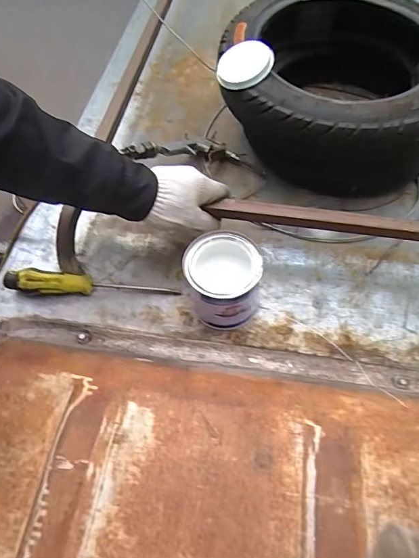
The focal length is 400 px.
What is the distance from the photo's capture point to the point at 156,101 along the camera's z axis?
2.381ft

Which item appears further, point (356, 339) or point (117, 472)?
point (356, 339)

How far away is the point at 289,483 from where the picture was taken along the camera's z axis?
366 millimetres

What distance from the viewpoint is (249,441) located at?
387mm

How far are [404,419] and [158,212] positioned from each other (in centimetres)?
34.5

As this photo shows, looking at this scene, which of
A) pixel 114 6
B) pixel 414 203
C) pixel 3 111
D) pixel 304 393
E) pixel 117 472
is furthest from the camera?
pixel 114 6

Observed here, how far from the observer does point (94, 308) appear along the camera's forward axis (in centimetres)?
53.6

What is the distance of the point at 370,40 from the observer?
61.1 cm

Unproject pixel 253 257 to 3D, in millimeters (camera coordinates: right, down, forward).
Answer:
(53, -26, 469)

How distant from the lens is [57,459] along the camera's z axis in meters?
0.382

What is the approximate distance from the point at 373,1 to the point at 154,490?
28.77 inches

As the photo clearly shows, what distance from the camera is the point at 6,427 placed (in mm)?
408

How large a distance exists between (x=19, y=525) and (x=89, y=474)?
0.069 m

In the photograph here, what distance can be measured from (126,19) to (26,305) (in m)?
0.590

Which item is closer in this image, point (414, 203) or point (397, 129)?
point (397, 129)

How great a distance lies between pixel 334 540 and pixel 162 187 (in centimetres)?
38.8

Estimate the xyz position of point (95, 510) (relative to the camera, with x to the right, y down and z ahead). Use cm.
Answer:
(-10.0, 20.5, 36.4)

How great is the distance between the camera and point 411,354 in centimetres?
48.6

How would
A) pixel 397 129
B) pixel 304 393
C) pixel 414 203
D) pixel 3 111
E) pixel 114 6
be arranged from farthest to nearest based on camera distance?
pixel 114 6
pixel 414 203
pixel 397 129
pixel 304 393
pixel 3 111

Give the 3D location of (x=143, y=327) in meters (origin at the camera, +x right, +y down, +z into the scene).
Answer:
(-0.084, 0.062, 0.516)

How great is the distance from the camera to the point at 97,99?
75.2cm

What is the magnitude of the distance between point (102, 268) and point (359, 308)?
1.167 ft
